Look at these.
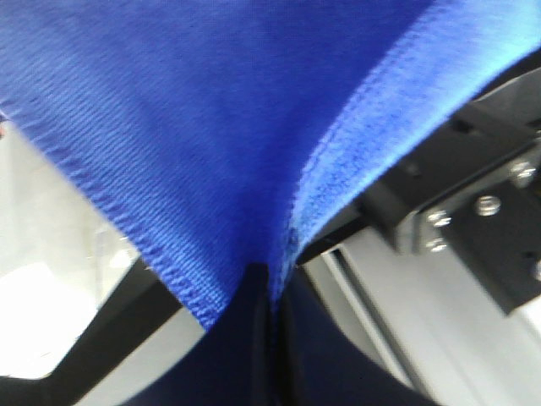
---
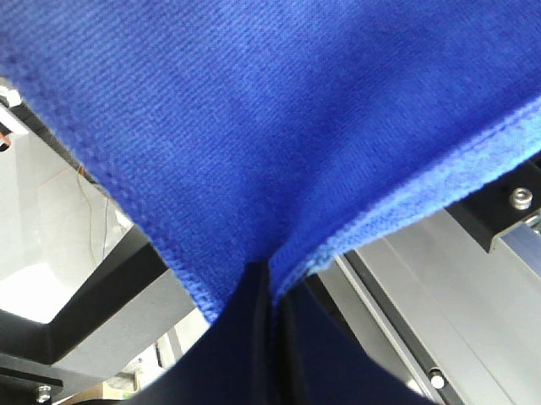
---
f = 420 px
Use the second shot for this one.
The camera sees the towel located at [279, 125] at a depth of 12.4cm.
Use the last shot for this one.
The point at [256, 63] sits 12.0cm from the camera.
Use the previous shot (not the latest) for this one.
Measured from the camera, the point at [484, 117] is 24.0cm away.
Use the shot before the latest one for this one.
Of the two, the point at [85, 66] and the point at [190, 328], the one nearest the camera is the point at [85, 66].
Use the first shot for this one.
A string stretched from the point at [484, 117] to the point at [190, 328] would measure 21.5cm.
